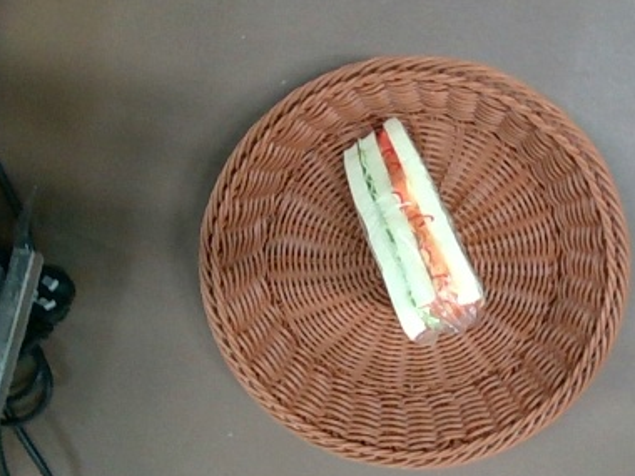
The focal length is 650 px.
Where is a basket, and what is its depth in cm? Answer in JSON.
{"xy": [304, 326], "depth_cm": 50.1}
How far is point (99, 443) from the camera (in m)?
0.546
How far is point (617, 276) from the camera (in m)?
0.441
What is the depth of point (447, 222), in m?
0.394
